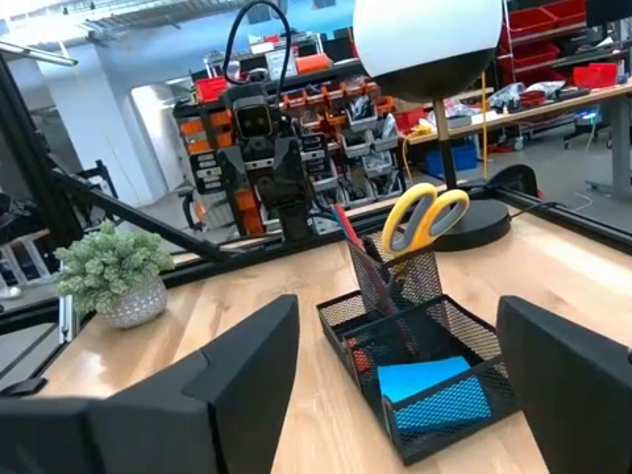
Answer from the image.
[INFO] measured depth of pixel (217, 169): 583 mm
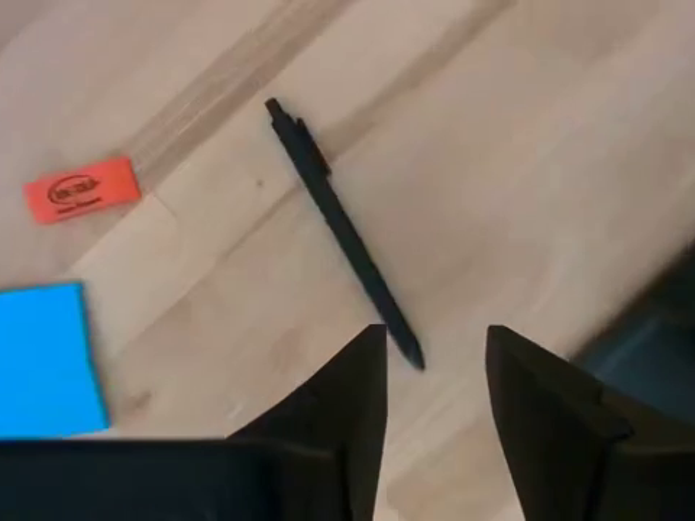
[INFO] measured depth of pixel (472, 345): 232 mm
